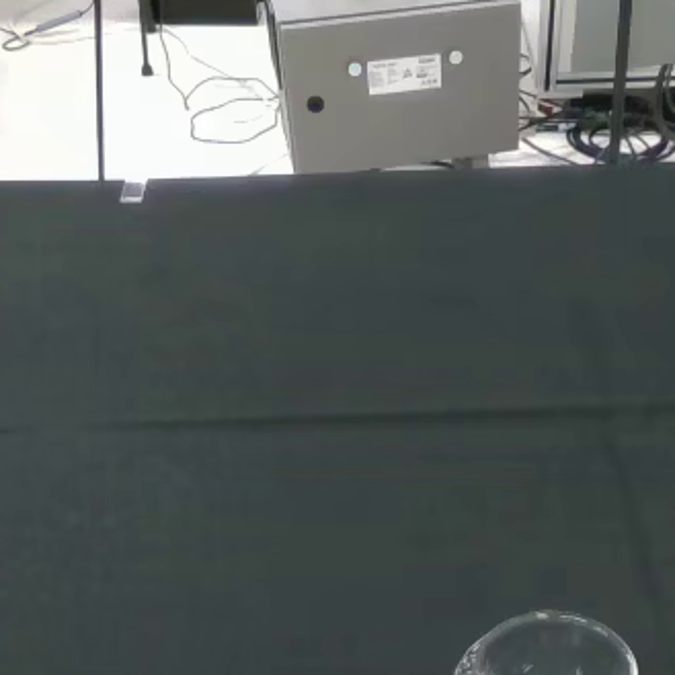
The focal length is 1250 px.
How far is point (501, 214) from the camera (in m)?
1.009
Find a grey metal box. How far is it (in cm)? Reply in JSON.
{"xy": [399, 64], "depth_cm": 205.5}
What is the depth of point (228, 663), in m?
0.650
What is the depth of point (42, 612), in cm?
67.9
